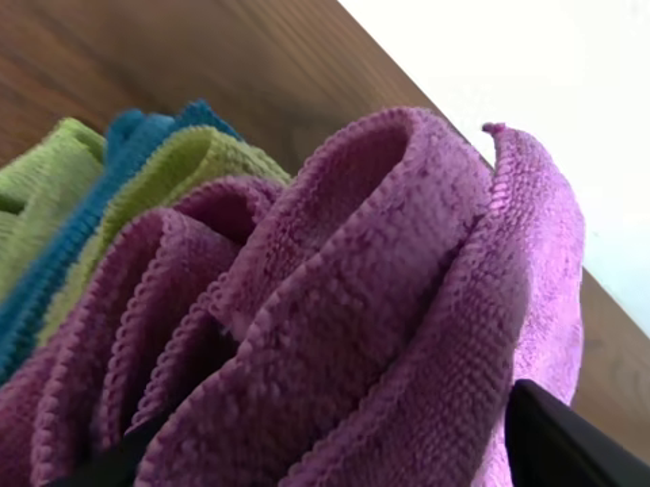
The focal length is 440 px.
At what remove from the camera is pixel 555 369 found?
113 mm

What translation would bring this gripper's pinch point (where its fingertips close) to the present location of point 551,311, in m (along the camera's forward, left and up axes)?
(0.011, -0.049, 0.017)

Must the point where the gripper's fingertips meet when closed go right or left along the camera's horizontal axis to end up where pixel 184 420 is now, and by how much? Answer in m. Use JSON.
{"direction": "left", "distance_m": 0.028}

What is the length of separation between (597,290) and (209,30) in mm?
521

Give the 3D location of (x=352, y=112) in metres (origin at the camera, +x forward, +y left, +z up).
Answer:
(0.278, -0.018, 0.083)

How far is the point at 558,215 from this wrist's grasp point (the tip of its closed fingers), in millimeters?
62

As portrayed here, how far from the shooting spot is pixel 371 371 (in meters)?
0.072

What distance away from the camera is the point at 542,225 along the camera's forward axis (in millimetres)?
92

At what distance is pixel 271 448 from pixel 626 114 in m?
0.359

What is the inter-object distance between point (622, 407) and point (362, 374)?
630mm

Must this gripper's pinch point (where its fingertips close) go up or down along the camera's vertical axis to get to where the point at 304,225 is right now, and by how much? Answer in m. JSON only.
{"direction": "up", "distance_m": 0.037}

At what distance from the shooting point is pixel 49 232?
0.140 meters

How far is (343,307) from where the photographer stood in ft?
0.227

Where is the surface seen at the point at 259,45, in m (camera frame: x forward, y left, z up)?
(0.239, 0.035, 0.106)

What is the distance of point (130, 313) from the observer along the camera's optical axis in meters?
0.094

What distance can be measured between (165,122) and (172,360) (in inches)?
3.54

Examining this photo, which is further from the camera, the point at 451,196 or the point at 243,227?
the point at 243,227

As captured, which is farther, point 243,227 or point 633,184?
point 633,184

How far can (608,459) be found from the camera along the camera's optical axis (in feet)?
0.186

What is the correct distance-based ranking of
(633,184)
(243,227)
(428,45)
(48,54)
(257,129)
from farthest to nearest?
(633,184) → (428,45) → (257,129) → (48,54) → (243,227)

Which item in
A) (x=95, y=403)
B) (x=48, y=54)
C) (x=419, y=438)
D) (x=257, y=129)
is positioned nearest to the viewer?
(x=419, y=438)

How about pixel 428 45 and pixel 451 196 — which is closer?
pixel 451 196

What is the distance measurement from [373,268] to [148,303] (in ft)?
0.168

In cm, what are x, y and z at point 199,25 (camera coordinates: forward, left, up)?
(21.9, 6.0, 10.6)

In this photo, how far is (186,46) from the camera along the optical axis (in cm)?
21.4

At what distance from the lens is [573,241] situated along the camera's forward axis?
0.108 meters

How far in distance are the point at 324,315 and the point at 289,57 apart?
217 millimetres
